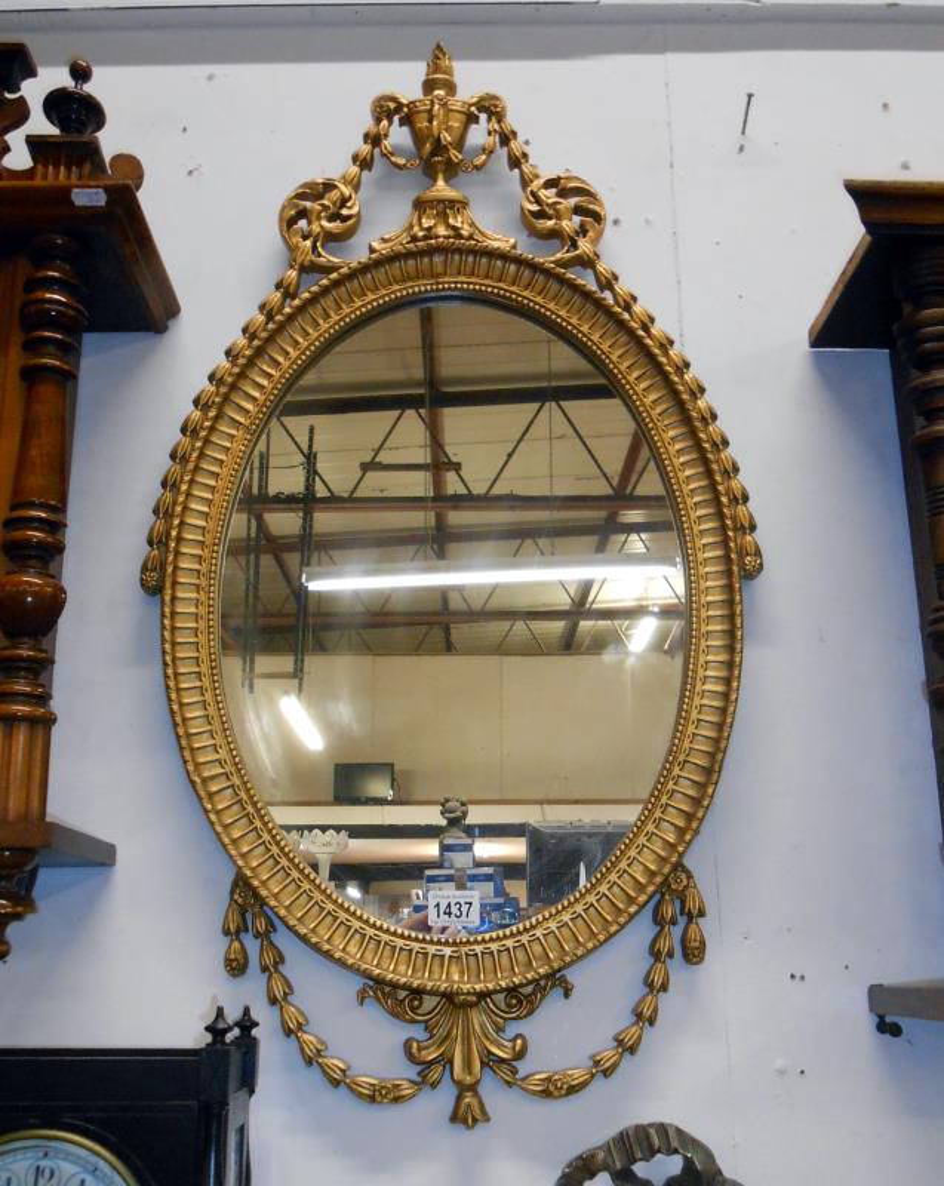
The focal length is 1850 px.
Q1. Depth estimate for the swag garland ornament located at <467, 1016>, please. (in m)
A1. 1.73

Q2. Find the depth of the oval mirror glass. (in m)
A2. 1.81

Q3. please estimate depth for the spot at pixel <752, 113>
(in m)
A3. 2.00

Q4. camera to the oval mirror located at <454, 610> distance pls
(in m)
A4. 1.81

